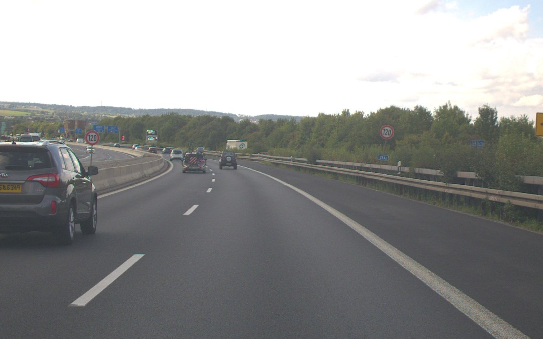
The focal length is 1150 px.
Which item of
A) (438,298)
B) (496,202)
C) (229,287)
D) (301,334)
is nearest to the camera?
(301,334)

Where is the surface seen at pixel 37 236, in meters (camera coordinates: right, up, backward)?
(-3.52, -1.00, -17.31)

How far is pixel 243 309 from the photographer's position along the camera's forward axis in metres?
11.5

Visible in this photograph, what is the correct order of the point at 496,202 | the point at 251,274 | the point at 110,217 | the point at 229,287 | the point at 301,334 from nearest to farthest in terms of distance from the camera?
the point at 301,334
the point at 229,287
the point at 251,274
the point at 110,217
the point at 496,202

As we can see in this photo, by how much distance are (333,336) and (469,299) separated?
308 centimetres

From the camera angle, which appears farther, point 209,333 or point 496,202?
point 496,202

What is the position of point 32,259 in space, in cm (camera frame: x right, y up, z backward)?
(-345, -128, -1659)

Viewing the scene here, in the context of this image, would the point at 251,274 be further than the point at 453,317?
Yes

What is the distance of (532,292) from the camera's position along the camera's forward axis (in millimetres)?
13080

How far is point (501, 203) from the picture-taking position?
31.0 m

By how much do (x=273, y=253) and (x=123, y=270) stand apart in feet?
11.2

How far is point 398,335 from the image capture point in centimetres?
996

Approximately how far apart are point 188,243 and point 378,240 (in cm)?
364

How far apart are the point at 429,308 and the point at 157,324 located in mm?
2991

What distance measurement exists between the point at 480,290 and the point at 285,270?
3.36 meters

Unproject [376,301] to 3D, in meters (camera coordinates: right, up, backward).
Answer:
(1.12, -1.39, -12.15)

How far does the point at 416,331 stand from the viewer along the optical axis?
404 inches

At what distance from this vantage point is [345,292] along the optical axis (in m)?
12.9

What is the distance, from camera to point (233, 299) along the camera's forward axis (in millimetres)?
12309

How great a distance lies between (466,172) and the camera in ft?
122

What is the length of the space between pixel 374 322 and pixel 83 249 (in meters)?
8.73

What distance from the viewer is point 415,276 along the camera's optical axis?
14.5 metres

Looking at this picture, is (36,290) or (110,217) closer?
(36,290)
